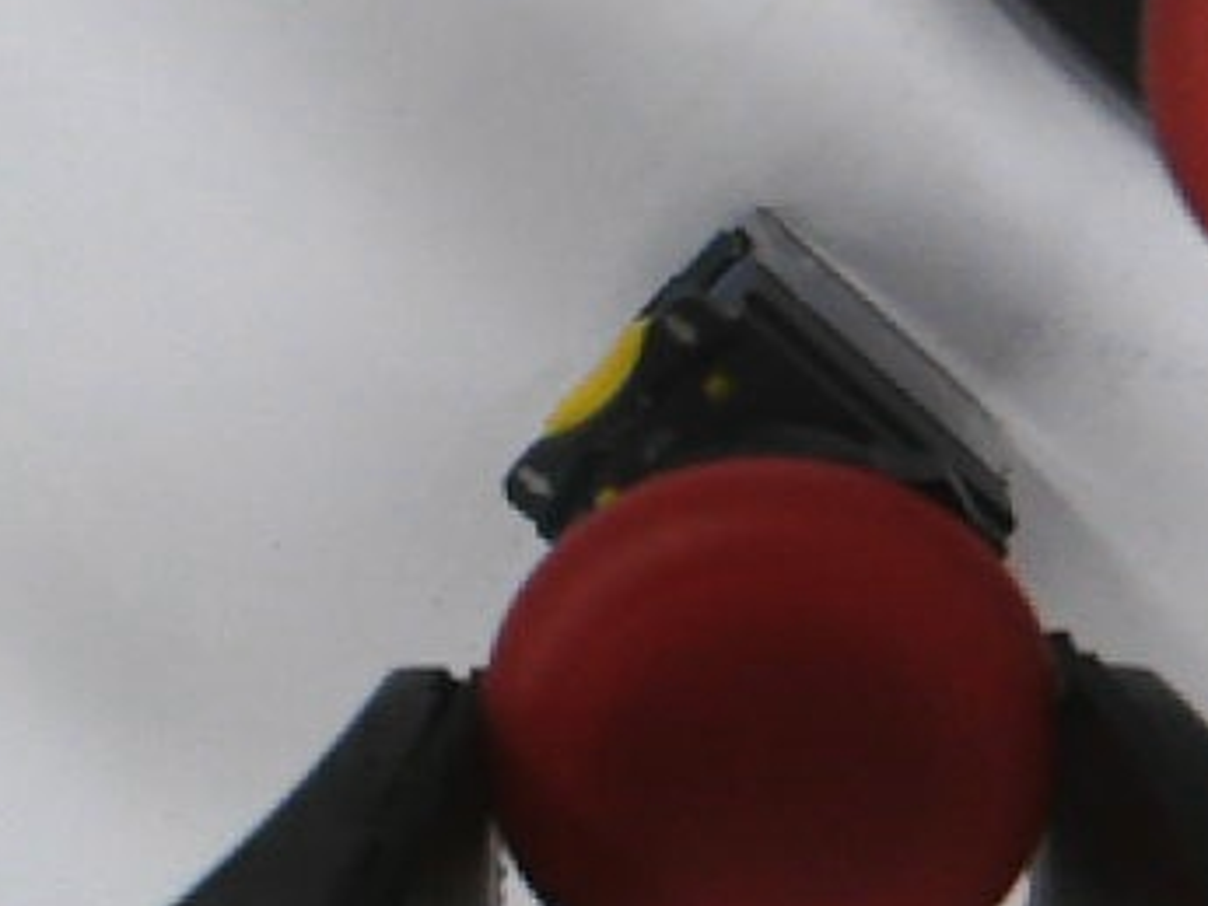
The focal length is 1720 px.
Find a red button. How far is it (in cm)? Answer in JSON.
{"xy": [768, 687], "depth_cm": 10.6}
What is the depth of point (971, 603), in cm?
10.7
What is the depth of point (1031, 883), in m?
0.113
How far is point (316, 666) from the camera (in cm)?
19.3
